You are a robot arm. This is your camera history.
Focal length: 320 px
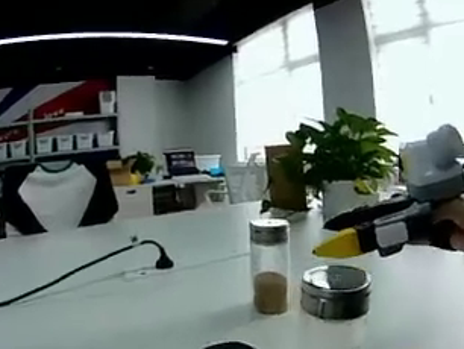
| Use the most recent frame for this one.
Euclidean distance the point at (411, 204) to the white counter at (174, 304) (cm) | 35.2 |
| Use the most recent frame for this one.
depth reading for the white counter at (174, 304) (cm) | 43.6 |
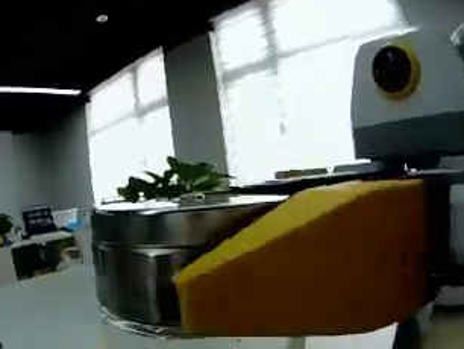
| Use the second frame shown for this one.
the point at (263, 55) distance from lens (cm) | 262.1 |
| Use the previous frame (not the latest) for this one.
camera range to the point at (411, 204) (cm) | 32.5 |
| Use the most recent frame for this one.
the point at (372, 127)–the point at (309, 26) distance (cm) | 258.2 |
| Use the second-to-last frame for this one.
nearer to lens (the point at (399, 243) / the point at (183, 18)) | point at (399, 243) |
